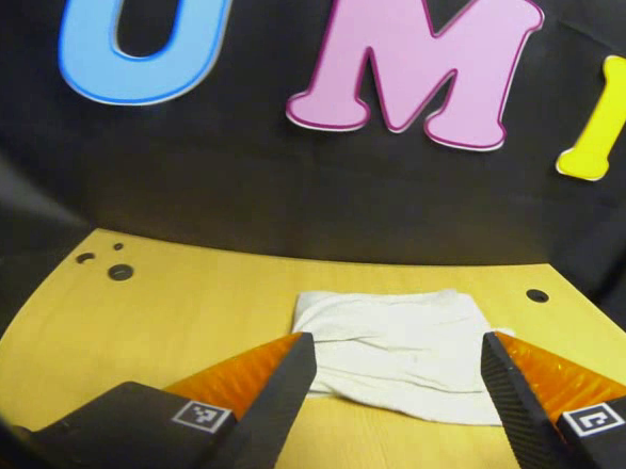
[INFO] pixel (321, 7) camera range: 35.9 cm
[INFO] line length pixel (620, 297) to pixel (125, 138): 131.8 cm
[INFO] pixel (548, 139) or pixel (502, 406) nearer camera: pixel (502, 406)
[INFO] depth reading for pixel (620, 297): 72.2 cm
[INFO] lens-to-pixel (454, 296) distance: 60.5 cm
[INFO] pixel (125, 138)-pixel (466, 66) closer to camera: pixel (466, 66)
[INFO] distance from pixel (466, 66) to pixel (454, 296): 46.9 cm
